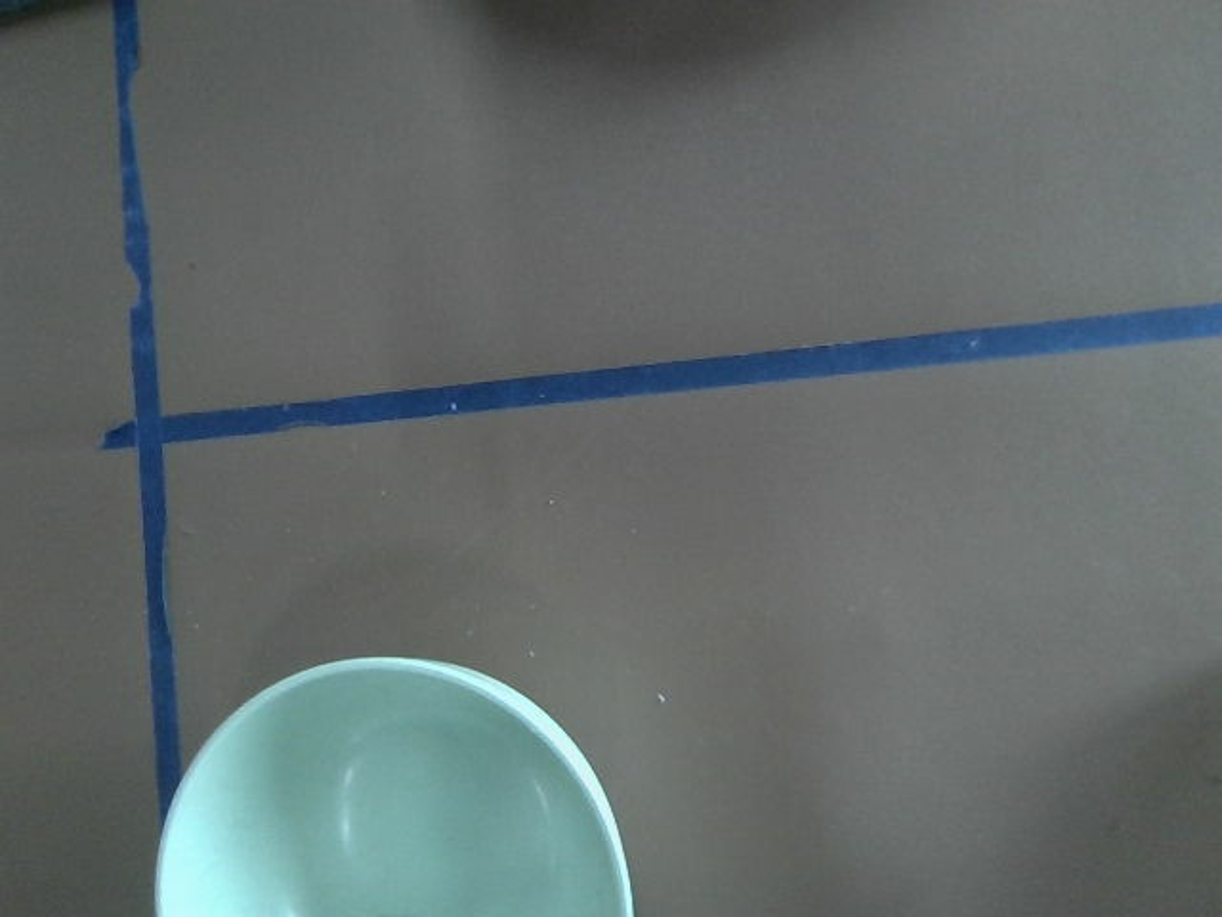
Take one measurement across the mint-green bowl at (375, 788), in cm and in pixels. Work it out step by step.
Physical size ~ 12.2 cm
Edges: (180, 788), (600, 788)
Size in pixels = 600 - 180 = 420 px
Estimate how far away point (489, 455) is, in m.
0.29
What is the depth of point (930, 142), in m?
0.28
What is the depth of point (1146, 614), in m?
0.27
